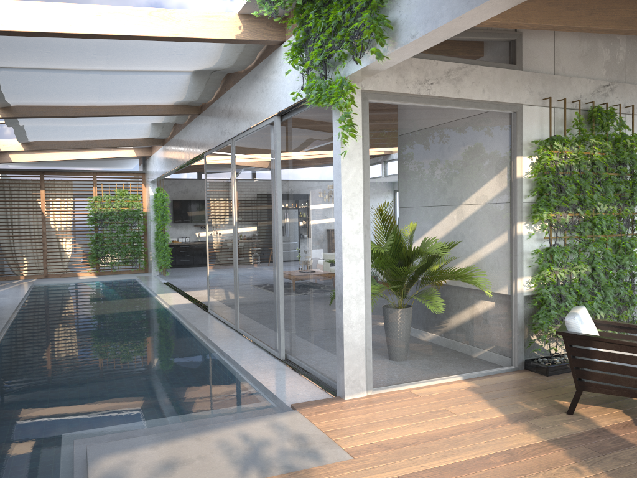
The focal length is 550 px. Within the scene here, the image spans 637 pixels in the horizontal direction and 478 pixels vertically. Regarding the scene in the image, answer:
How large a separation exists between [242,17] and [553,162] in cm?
346

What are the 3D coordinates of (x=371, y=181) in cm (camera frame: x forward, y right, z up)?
(484, 47, 51)

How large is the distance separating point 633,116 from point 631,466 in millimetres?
4021

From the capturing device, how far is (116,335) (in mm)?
7992

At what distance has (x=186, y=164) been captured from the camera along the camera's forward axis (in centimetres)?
1112

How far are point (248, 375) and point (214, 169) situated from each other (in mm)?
4093

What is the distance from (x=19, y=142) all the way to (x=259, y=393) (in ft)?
30.7

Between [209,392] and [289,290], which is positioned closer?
[209,392]

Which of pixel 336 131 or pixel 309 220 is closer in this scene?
pixel 336 131

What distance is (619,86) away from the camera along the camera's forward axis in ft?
19.7

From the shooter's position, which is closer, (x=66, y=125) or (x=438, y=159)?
(x=438, y=159)

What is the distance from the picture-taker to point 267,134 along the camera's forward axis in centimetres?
638

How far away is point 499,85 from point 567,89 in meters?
0.90

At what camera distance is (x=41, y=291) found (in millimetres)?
13321

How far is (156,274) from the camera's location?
53.5ft

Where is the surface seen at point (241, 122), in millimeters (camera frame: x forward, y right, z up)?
(7282, -1014, 1540)

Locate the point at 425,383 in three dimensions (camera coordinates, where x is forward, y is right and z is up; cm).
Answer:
(508, 98, -133)

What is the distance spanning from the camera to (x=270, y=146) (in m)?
6.32

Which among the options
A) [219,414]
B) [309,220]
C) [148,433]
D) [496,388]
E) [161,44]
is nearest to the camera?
[148,433]

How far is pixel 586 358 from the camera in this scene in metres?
4.26

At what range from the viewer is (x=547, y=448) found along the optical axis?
3.67 metres

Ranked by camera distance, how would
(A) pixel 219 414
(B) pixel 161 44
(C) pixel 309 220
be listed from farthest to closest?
(B) pixel 161 44, (C) pixel 309 220, (A) pixel 219 414

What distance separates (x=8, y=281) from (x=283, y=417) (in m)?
13.7
